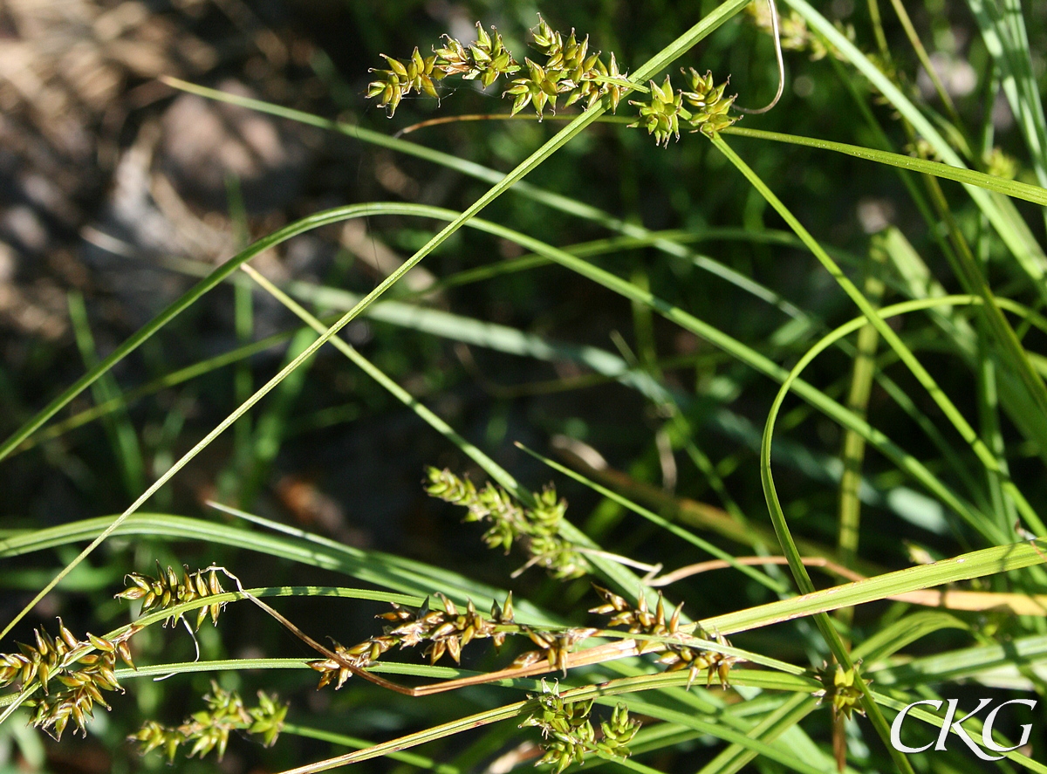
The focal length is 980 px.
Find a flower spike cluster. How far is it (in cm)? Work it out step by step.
Position in the image: (555, 82)
Endpoints: (372, 69), (731, 104)
Apparent size = sqrt((731 - 372)^2 + (104 - 69)^2) = 361 px
True size: about 4.0 cm
Distance from the camera = focal length * true size / apparent size = 980 * 4.0 / 361 = 10.9 cm
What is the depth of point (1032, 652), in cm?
14.5
